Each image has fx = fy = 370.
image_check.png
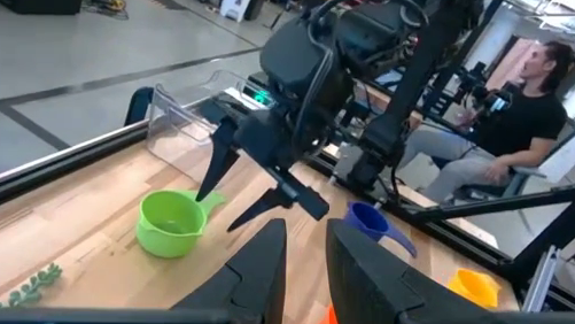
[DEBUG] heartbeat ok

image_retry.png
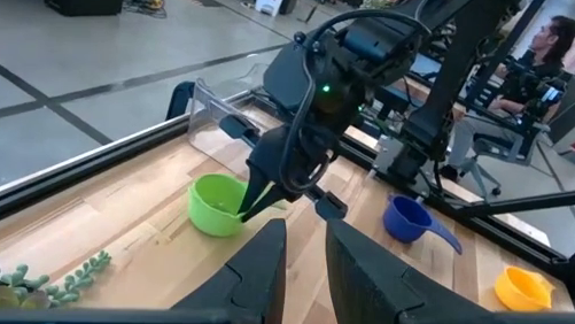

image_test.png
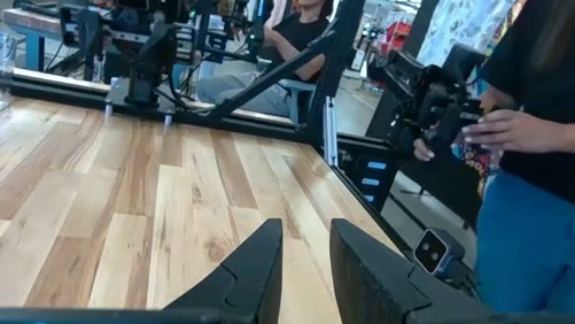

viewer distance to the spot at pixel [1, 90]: 0.596 m
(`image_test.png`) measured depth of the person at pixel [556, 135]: 0.604 m
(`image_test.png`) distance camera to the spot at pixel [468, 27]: 3.018 m
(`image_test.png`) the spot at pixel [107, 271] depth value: 0.322 m
